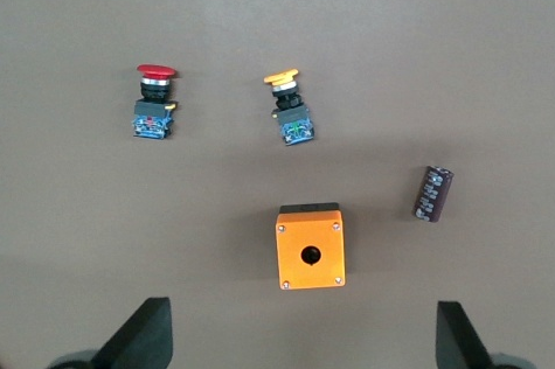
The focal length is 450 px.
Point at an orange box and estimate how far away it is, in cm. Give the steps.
Position in the image: (307, 228)
Endpoints: (308, 205), (312, 288)
Apparent size = sqrt((312 - 308)^2 + (288 - 205)^2) = 83 px
Real size: about 9.3 cm
Depth = focal length * real size / apparent size = 450 * 9.3 / 83 = 50.4 cm
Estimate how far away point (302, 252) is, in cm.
49.7
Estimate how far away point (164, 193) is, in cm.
53.6
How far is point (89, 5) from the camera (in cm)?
49.0
